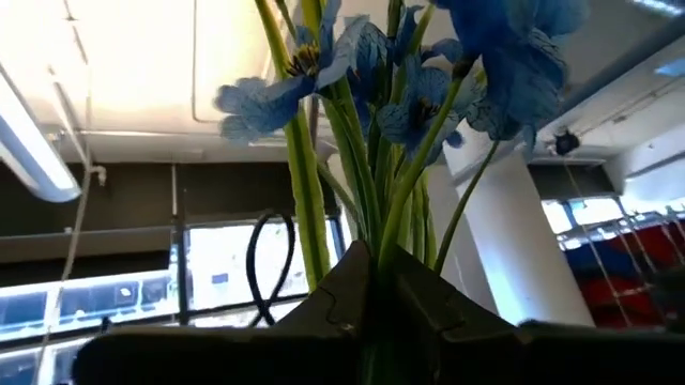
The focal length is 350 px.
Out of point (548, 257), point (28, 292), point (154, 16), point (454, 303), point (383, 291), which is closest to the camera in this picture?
point (454, 303)

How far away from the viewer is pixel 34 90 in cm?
204.6

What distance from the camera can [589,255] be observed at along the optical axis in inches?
117.25

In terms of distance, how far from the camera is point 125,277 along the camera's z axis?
255.1 cm

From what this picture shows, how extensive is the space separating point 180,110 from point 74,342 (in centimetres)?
173.6

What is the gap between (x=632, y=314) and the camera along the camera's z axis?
8.800ft

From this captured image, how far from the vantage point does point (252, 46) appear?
2.179 meters

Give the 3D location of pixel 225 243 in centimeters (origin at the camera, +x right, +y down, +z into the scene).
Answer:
(-101.1, 39.7, 291.4)

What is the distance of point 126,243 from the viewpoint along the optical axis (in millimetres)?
2626

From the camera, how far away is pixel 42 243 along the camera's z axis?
2.432 meters

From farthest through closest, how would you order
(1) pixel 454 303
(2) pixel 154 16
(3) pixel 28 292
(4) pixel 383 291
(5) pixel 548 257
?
1. (5) pixel 548 257
2. (3) pixel 28 292
3. (2) pixel 154 16
4. (4) pixel 383 291
5. (1) pixel 454 303

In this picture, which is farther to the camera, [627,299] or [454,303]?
[627,299]

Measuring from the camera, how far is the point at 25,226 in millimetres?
2427

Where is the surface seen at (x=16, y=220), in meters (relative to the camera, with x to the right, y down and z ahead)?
(-2.322, 0.174, 2.423)

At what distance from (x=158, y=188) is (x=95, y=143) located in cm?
54.6

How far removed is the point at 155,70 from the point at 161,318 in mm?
1738

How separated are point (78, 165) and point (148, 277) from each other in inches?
39.28

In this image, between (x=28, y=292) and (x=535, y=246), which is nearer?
(x=28, y=292)

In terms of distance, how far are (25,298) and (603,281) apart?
4328 millimetres

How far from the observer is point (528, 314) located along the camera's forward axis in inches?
105.48

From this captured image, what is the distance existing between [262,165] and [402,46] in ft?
10.709

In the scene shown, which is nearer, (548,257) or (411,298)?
(411,298)

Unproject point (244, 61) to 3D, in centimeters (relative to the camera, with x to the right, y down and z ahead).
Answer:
(-66.2, -88.5, 226.6)
